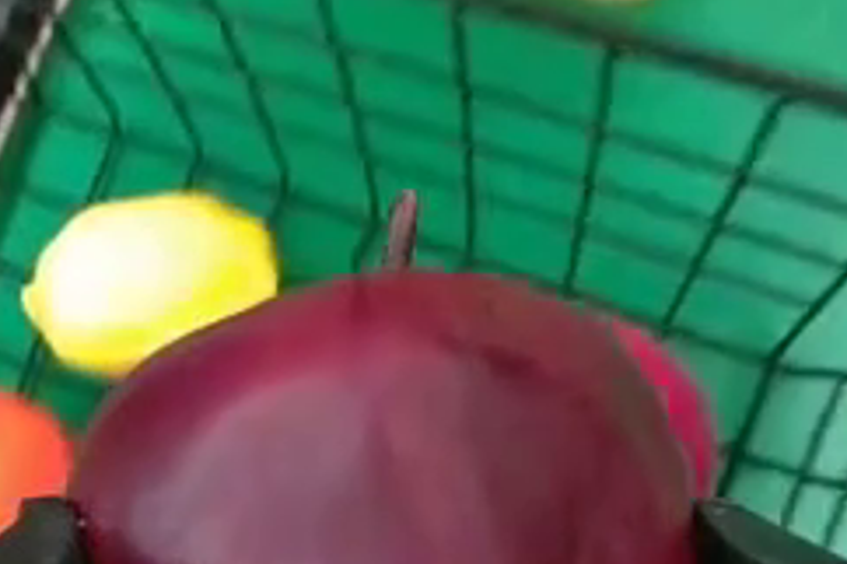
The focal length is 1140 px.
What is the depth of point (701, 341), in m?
0.296
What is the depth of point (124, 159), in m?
0.345
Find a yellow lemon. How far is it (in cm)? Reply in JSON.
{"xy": [155, 260], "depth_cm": 28.9}
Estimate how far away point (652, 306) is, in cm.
30.1
